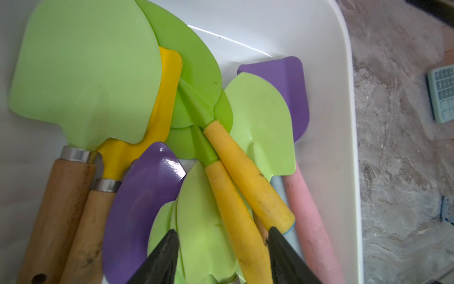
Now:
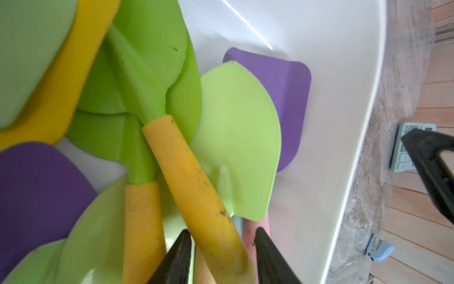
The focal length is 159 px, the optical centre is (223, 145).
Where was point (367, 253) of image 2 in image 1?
[444, 219]
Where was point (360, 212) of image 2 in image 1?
[412, 172]
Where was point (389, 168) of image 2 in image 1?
[434, 120]
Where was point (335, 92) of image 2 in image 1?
[323, 66]
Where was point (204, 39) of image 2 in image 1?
[222, 66]
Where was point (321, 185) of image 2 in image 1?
[334, 134]
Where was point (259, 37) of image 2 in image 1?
[257, 51]
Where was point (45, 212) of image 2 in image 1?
[165, 185]
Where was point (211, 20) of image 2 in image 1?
[224, 54]
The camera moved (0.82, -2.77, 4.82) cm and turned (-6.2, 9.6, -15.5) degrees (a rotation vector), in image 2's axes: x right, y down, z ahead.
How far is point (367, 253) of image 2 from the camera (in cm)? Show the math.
Same point in image 1: (444, 219)
Lens distortion: small, but non-square pixels can throw off triangulation
Depth ≈ 40.4 cm
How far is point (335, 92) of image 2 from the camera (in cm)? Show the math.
Same point in image 1: (323, 66)
Lens distortion: small, but non-square pixels can throw off triangulation
Depth ≈ 11.1 cm
